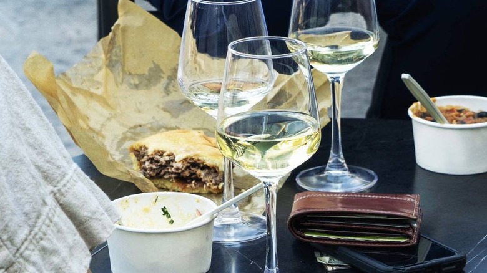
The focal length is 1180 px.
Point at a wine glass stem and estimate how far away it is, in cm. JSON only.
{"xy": [336, 126], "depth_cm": 115.3}
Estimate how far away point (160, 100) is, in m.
1.350
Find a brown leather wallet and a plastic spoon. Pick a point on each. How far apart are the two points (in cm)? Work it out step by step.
Brown leather wallet: at (356, 219), depth ≈ 99.1 cm
Plastic spoon: at (226, 204), depth ≈ 96.3 cm
Difference across the image ≈ 10.9 cm
Depth difference = 99.1 - 96.3 = 2.8 cm
Straight-line distance = sqrt(difference across the image^2 + depth difference^2) = sqrt(10.9^2 + 2.8^2) = 11.3 cm
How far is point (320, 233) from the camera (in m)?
0.992
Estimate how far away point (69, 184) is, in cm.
78.2
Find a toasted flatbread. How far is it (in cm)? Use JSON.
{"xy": [180, 161], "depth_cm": 115.4}
